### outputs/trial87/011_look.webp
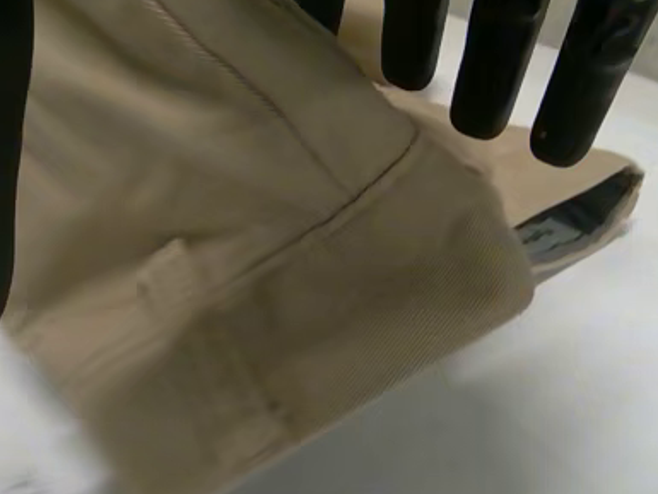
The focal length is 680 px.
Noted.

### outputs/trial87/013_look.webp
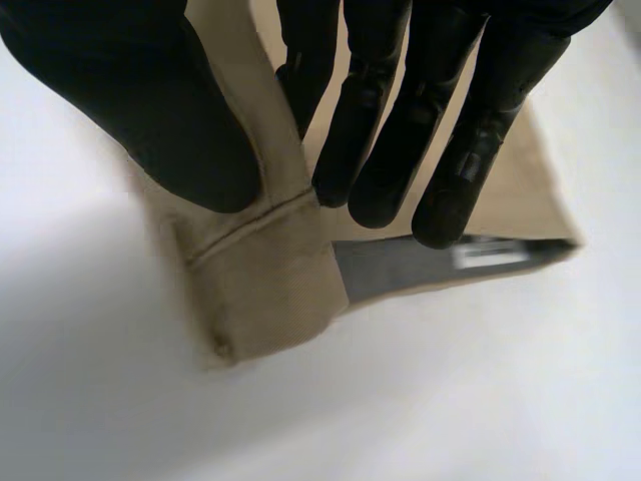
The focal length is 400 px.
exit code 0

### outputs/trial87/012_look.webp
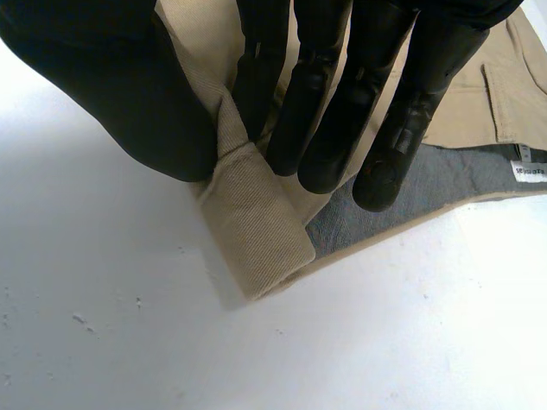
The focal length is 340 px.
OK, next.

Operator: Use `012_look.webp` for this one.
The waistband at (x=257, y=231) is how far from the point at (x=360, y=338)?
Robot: 0.072 metres.
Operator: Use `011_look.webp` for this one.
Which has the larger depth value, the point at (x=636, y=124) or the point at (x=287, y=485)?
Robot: The point at (x=636, y=124).
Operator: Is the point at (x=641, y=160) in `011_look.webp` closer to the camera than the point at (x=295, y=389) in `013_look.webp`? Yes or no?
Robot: No.
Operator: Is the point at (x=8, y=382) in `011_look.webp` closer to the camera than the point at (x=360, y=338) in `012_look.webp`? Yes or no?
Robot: No.
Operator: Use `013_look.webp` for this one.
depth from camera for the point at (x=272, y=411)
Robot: 0.189 metres.
